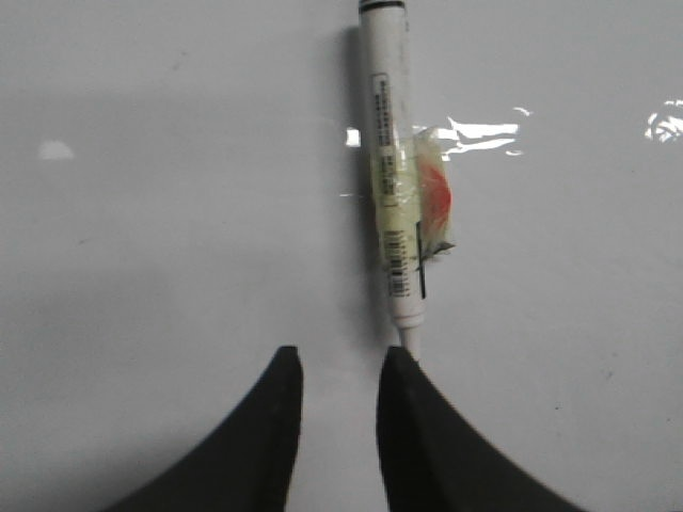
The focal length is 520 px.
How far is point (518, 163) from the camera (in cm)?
20.3
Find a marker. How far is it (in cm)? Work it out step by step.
Pixel: (382, 16)
Edges: (372, 181), (418, 177)
Size in the image = √((418 - 372)² + (181 - 177)²) = 46 px
Real size ≈ 1.6 cm
Depth = focal length · real size / size in the image = 520 · 1.6 / 46 = 18.1 cm
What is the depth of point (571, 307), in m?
0.215
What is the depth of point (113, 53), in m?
0.187
